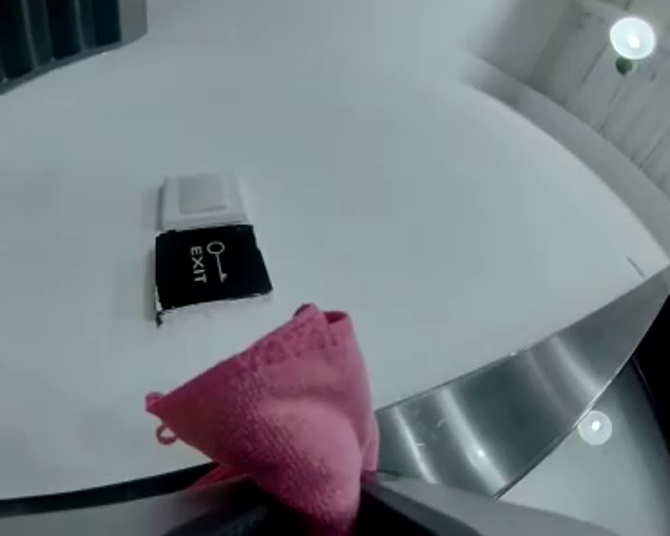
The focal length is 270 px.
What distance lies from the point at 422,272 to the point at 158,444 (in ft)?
0.84

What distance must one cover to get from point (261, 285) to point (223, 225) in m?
0.08

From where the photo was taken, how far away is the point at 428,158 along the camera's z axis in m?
0.47

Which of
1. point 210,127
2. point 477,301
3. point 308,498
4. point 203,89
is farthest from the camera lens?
point 203,89

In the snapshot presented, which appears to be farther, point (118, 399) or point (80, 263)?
point (80, 263)

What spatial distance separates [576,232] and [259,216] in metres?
0.65

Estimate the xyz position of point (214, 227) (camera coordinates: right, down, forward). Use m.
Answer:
(-0.106, -0.039, 0.237)

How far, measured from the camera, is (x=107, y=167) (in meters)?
0.28

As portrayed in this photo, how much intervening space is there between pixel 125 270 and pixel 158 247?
0.03 m

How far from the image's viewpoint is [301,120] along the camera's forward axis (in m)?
0.46

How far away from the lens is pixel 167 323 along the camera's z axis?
16.9cm

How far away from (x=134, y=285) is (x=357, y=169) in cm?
30.3

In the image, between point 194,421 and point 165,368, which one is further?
point 165,368

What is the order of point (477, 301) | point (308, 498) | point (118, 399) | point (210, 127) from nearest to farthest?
1. point (308, 498)
2. point (118, 399)
3. point (477, 301)
4. point (210, 127)

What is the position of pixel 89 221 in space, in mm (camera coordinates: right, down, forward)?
(-236, -57, 218)

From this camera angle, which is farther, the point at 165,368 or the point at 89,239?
the point at 89,239

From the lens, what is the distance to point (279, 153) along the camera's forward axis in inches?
14.32

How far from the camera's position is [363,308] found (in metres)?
0.21

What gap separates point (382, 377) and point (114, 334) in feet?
0.62

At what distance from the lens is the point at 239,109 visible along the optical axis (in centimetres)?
45.2

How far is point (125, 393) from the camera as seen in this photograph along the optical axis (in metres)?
0.13

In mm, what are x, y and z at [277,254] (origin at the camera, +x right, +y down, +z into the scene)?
(-49, -12, 235)

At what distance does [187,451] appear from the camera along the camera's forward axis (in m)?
0.12
